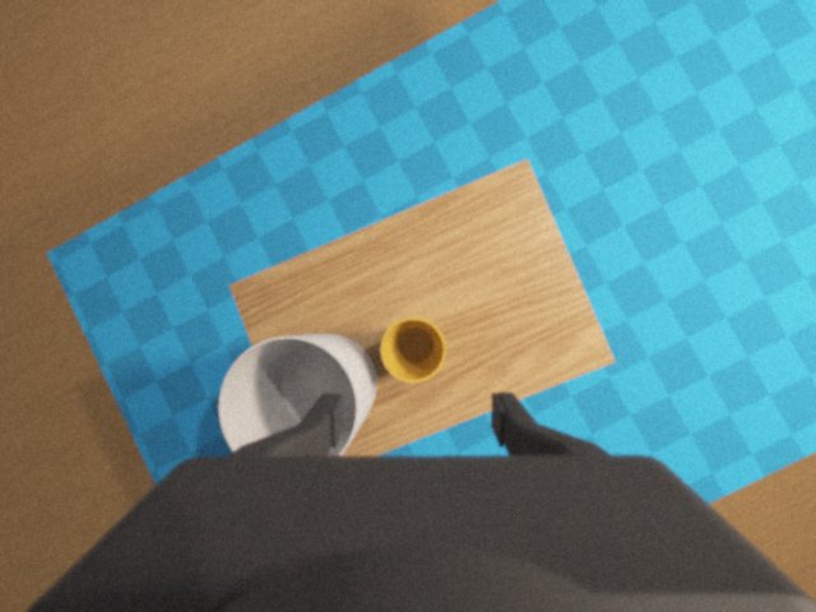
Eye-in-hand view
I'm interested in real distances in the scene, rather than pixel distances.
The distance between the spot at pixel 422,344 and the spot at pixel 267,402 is 19.9 cm.
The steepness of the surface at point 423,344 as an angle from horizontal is 0°.
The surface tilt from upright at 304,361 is 90°.
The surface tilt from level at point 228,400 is 90°.
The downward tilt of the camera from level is 86°.
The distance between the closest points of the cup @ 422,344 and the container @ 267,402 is 2.4 cm.
